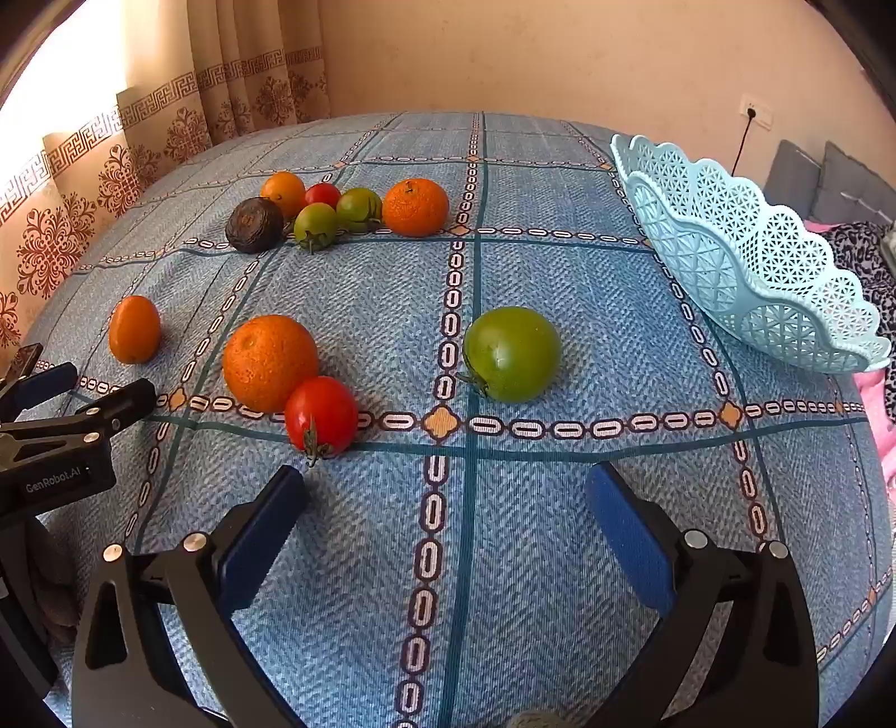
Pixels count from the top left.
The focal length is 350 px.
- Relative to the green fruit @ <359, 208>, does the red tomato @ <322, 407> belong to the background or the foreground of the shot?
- The foreground
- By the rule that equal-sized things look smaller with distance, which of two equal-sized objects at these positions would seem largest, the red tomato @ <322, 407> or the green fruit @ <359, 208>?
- The red tomato
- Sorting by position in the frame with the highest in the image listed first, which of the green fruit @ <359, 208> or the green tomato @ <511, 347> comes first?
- The green fruit
